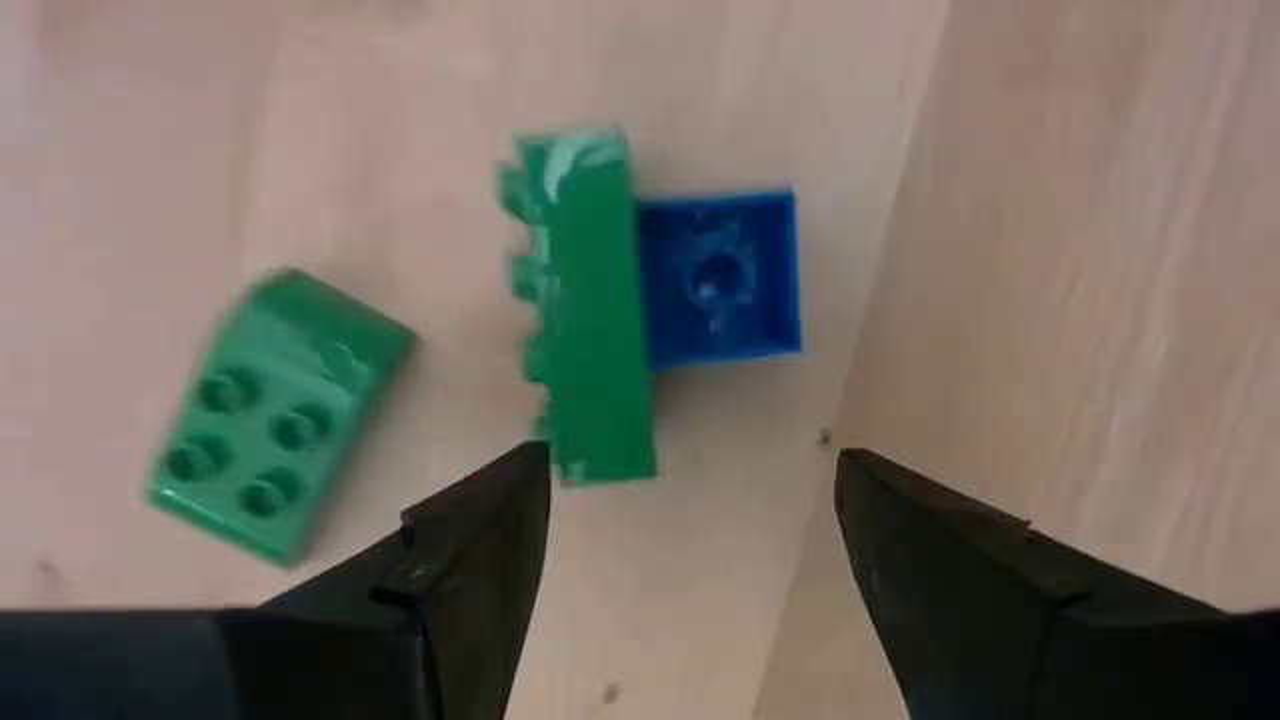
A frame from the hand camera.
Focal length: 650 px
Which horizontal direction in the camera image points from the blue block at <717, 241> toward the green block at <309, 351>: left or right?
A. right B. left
B
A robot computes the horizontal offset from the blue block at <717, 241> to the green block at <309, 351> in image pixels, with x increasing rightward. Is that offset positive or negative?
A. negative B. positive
A
